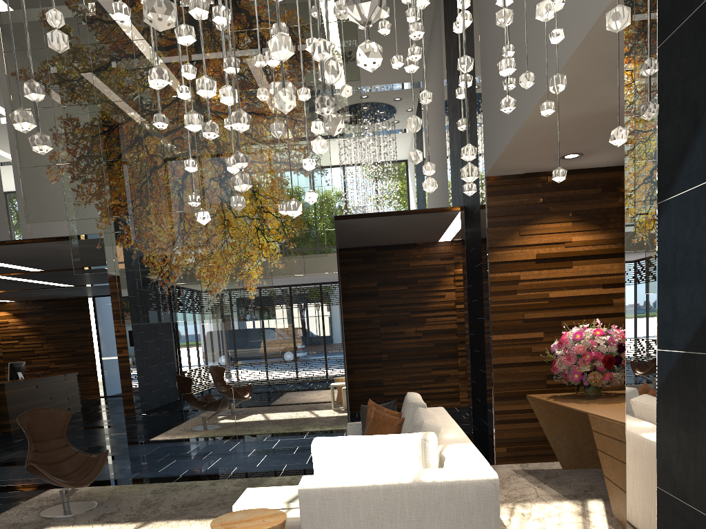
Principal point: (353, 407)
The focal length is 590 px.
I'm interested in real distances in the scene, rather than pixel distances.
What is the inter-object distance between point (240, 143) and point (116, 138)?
1.29 m

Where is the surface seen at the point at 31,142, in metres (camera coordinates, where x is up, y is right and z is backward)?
(0.47, -0.57, -1.06)

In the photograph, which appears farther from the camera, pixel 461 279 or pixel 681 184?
pixel 461 279

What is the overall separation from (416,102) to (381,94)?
41 centimetres

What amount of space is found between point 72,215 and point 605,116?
5.17m

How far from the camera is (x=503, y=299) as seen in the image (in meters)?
5.74

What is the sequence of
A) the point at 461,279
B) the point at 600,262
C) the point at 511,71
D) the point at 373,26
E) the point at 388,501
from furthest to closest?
the point at 461,279, the point at 373,26, the point at 600,262, the point at 388,501, the point at 511,71

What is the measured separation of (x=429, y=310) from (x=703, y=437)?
8173 mm

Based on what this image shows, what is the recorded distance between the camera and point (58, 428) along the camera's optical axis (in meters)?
5.55

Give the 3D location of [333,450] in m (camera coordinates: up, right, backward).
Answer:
(-0.24, -0.11, -3.25)

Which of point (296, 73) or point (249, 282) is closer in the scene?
point (296, 73)

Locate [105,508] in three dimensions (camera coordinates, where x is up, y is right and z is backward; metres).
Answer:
(-0.91, -2.22, -5.34)

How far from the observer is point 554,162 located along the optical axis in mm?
5271

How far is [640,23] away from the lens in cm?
232

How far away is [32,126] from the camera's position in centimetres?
94

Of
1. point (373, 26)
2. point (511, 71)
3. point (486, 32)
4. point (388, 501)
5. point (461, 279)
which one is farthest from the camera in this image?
point (461, 279)

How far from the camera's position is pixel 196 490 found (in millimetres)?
5749

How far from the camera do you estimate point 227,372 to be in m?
7.35

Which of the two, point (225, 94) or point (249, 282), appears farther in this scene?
point (249, 282)

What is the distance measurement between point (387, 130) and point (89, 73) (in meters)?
3.19

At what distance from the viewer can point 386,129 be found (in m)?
6.89

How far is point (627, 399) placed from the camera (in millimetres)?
2654

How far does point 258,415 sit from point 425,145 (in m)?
3.76
